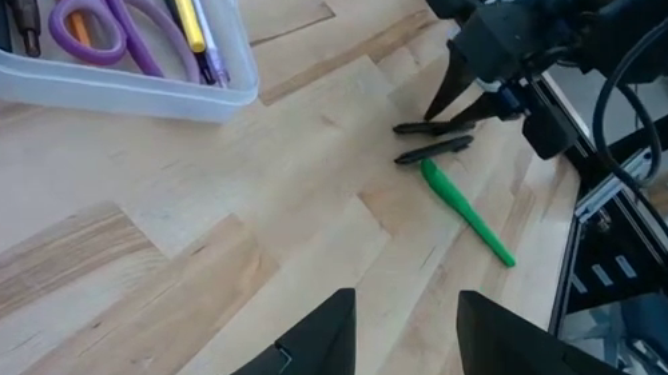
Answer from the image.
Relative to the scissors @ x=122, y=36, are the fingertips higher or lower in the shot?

lower

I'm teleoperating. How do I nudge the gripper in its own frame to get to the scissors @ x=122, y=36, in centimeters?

left by 15, up by 8, forward by 16

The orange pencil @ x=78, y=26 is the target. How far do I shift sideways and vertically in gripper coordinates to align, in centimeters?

left by 16, up by 8

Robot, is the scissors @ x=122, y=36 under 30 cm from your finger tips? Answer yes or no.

yes

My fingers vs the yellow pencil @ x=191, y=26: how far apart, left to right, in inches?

left by 5

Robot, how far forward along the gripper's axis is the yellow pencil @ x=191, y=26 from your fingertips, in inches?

8

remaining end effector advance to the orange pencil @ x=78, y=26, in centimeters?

15

